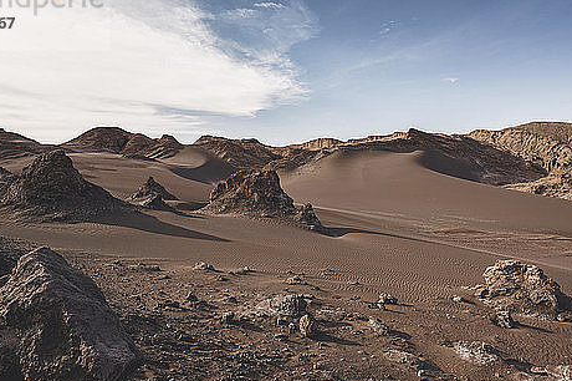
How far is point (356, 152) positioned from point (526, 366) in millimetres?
37245

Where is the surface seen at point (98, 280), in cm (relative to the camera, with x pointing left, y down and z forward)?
(286, 139, 597)

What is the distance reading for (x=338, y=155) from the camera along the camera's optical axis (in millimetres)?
40266

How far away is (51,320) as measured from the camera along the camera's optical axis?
234 cm

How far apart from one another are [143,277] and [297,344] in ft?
10.8

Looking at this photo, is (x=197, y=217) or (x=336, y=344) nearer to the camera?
(x=336, y=344)

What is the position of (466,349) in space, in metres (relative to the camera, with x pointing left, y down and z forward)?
(-2.08, 1.83, 4.34)

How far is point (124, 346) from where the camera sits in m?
2.38

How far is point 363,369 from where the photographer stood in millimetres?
3780

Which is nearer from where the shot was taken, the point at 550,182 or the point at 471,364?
the point at 471,364

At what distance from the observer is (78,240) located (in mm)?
8800

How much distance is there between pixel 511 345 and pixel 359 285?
2.62m

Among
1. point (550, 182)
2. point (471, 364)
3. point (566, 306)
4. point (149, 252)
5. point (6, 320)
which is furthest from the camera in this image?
point (550, 182)

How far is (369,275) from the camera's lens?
294 inches

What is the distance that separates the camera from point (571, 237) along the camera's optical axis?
604 inches

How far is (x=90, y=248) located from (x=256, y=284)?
4.10 m

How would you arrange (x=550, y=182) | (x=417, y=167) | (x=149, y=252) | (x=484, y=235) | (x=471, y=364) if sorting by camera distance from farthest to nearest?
(x=417, y=167) → (x=550, y=182) → (x=484, y=235) → (x=149, y=252) → (x=471, y=364)

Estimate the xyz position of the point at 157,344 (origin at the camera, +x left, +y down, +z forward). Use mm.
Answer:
(1279, 1533, 3840)

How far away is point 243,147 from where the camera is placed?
60.6m

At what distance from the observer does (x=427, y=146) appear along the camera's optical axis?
1774 inches

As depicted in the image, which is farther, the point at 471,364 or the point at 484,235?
the point at 484,235

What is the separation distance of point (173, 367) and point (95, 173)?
2661 centimetres

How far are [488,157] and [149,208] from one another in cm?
4592
